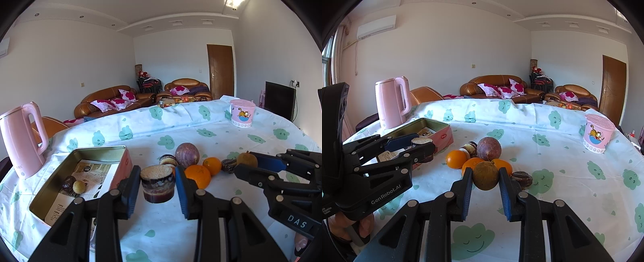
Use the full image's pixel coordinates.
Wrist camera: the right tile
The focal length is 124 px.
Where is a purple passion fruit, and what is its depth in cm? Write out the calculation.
Position in the image: (489, 148)
Opposite edges: (476, 149), (501, 149)
Size in pixels = 501 - 476 = 25 px
Physical size ≈ 4.6 cm
Depth = focal length * physical size / size in pixels = 124 * 4.6 / 25 = 22.8 cm
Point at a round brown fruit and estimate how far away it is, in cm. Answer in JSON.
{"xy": [485, 176], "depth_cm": 10.7}
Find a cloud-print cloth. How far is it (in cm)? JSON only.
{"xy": [563, 181], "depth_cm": 18.0}
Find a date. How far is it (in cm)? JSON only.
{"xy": [521, 178], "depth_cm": 16.6}
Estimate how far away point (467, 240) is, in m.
0.112
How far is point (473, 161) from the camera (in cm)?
19.5
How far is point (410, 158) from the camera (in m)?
0.112
